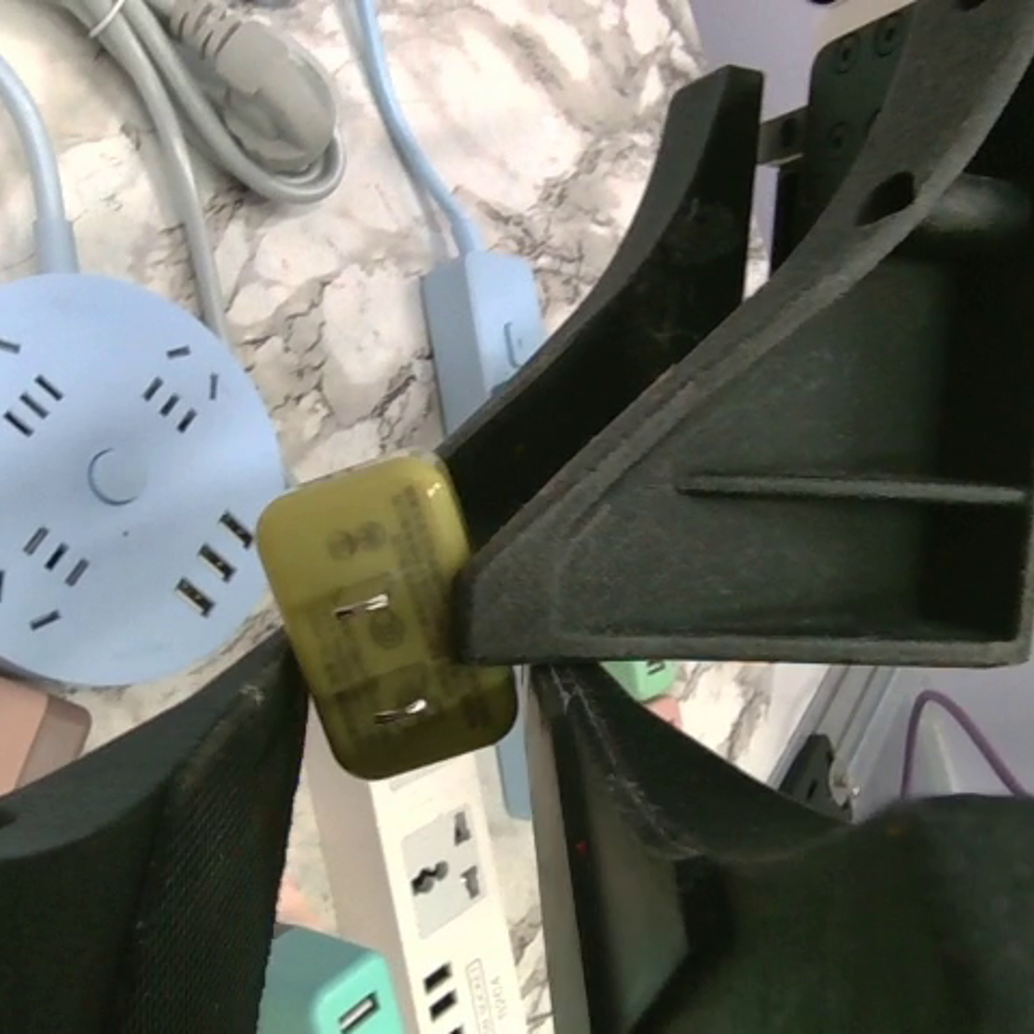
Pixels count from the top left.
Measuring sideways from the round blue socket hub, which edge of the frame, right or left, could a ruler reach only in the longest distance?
right
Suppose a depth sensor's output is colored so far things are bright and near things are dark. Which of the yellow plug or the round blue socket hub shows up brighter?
the round blue socket hub
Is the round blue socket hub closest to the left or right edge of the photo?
left
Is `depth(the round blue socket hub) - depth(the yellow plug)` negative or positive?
positive
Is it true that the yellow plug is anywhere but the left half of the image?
no
